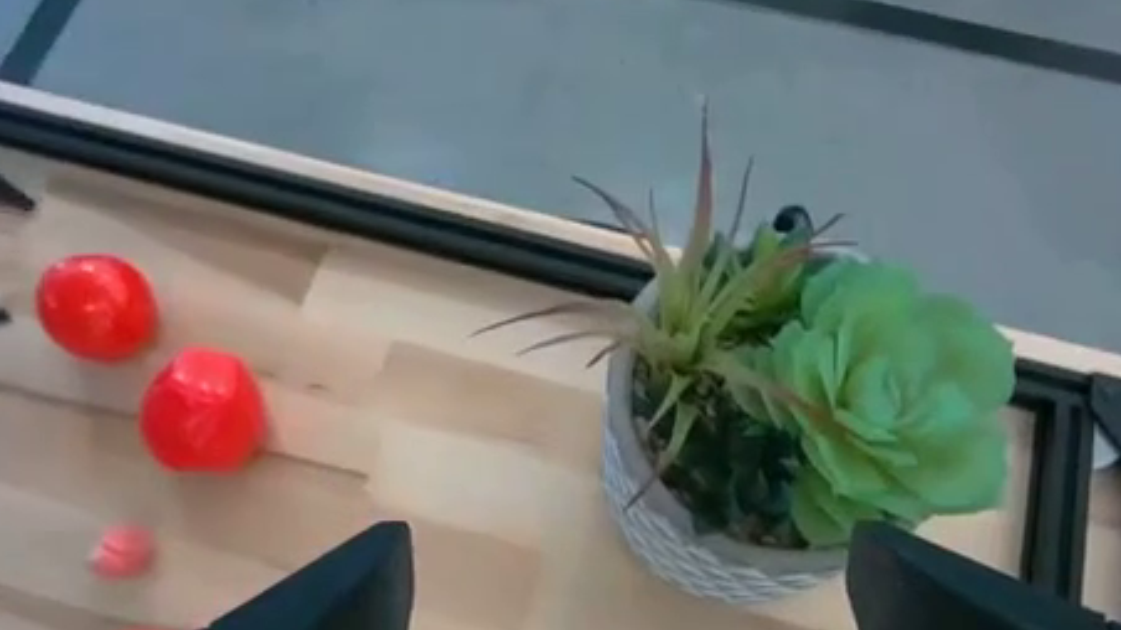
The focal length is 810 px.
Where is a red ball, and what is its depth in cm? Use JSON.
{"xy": [93, 296], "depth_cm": 39.8}
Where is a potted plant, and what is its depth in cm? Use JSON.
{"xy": [814, 380], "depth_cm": 25.6}
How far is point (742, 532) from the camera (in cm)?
27.3
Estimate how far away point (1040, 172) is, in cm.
147.2
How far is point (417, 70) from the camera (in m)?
1.522
